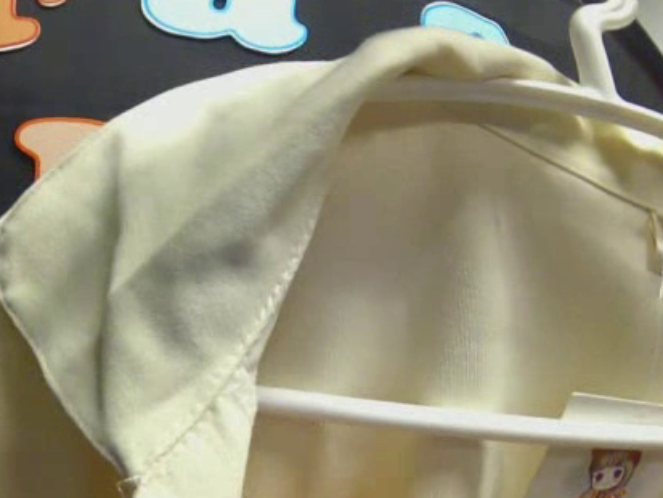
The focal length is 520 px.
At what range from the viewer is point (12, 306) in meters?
0.104

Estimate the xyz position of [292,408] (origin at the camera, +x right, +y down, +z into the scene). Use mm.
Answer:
(-8, 43, 118)

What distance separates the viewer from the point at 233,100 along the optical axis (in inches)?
4.47

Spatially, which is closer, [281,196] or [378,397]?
[281,196]

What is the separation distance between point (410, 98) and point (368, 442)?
0.102 metres

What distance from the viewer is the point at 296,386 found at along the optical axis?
123 mm

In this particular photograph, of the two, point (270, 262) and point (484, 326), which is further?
point (484, 326)

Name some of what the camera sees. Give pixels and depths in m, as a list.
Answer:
- cream cotton shirt (477, 288): 0.128 m

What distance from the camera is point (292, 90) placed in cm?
10.7

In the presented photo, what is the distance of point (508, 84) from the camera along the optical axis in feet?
0.399

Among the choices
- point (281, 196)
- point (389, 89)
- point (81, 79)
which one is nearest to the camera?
point (281, 196)

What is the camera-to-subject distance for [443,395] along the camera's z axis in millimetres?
125

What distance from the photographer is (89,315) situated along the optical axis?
99mm

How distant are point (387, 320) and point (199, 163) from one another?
2.49 inches

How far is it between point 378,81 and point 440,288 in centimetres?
5.9

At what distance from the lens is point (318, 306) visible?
0.412ft

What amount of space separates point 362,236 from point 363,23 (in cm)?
73.3

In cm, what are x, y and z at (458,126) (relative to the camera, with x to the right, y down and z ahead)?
(3.4, -3.6, 12.8)
